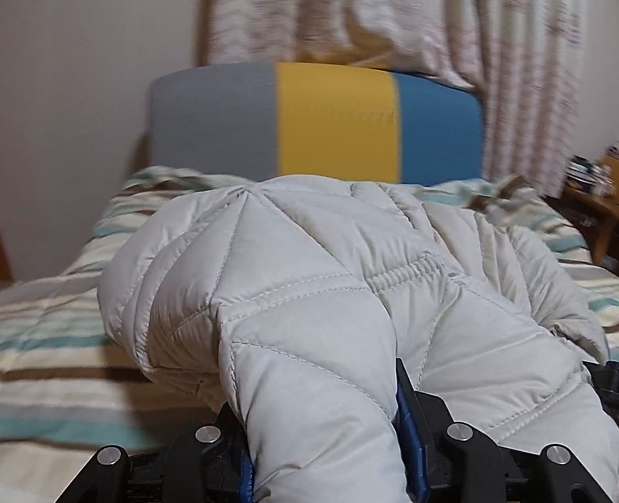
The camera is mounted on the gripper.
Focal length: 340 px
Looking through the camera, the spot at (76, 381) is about 20.1 cm away.
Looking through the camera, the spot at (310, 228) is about 13.6 cm away.
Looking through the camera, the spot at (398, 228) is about 13.8 cm away.
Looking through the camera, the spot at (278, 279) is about 10.8 cm away.
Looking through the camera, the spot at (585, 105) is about 138.0 cm away.
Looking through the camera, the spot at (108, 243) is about 53.4 cm away.
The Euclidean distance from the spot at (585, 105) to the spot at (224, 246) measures 225.5 cm.
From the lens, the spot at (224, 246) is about 12.2 cm away.
